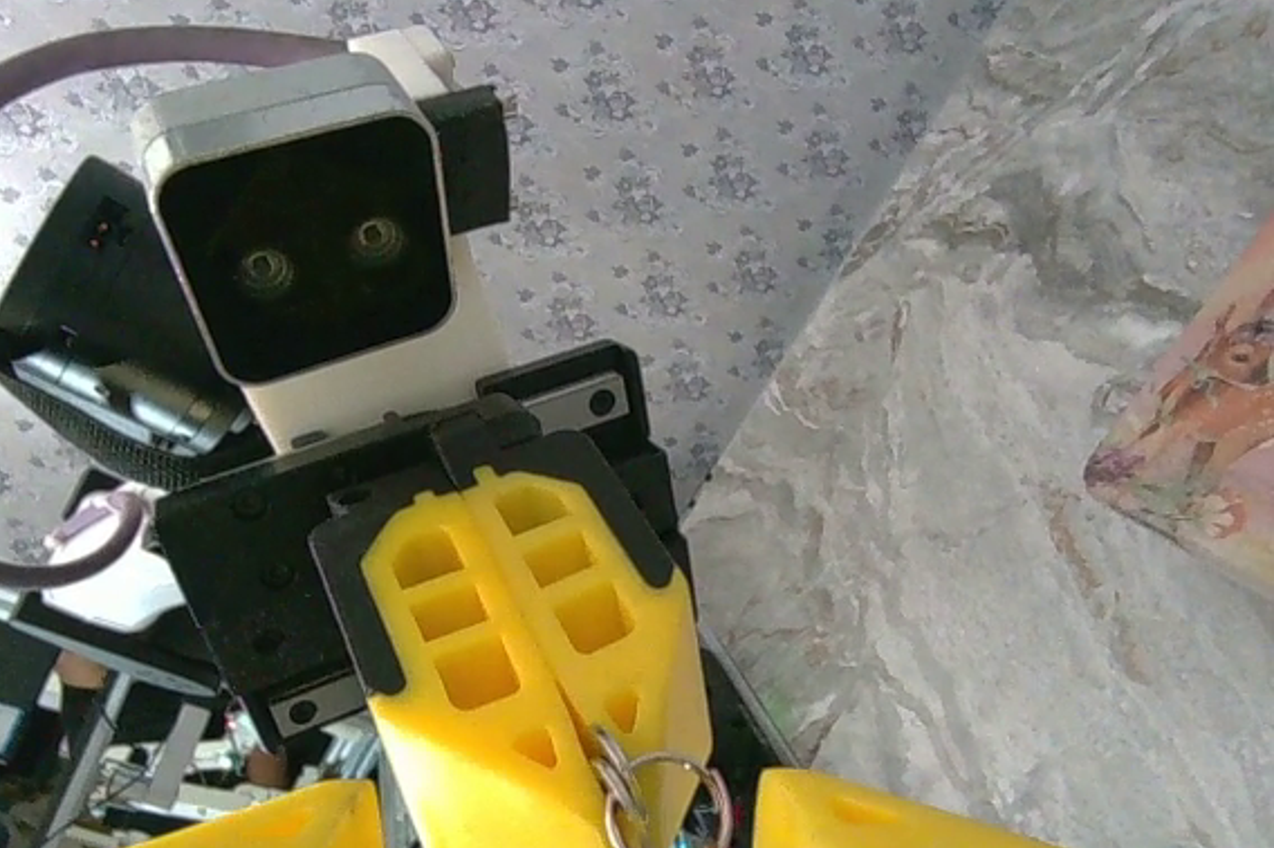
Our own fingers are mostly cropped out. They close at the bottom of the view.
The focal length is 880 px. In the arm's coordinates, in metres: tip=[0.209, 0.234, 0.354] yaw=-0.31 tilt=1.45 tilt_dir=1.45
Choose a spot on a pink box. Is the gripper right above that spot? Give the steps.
Pink box: at (1198, 427)
Spot straight below the gripper: right of the image
Offset right in the image: about 0.047 m (as if seen from straight overhead; perspective puts the point's pixel left of the landing spot)
Offset up in the image: about 0.207 m
Image right, in the arm's axes = (cos(yaw), sin(yaw)) = (cos(-0.31), sin(-0.31)) = (0.952, -0.305)
Image up, in the arm's axes = (-sin(yaw), cos(yaw)) = (0.305, 0.952)
Move = offset right * image right + offset up * image up = 0.047 * (0.952, -0.305) + 0.207 * (0.305, 0.952) = (0.108, 0.183) m
Goal = tip + move = (0.209, 0.234) + (0.108, 0.183) = (0.317, 0.417) m
Length of the move = sqrt(0.108^2 + 0.183^2) = 0.212 m
Lined up (within 0.02 m)? 0.212 >= 0.02, so no
